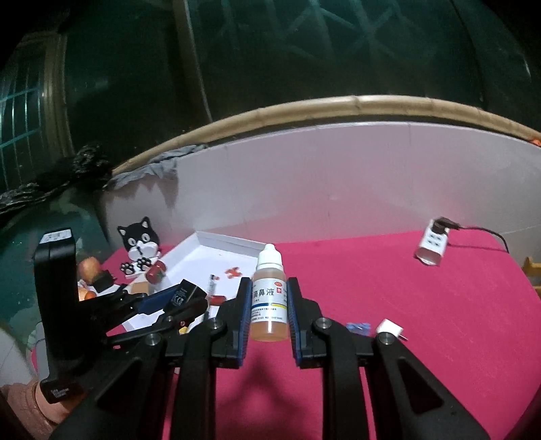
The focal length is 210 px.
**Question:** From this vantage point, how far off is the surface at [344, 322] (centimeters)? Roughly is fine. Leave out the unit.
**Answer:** 27

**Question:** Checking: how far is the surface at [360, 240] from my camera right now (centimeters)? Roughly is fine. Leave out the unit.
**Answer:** 43

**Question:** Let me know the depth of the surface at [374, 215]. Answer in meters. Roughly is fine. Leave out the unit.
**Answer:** 0.42

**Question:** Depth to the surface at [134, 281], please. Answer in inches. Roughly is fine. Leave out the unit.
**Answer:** 15

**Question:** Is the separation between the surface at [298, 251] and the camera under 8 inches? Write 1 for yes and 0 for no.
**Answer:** 0

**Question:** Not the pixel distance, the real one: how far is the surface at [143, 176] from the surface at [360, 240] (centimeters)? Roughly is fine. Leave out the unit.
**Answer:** 58

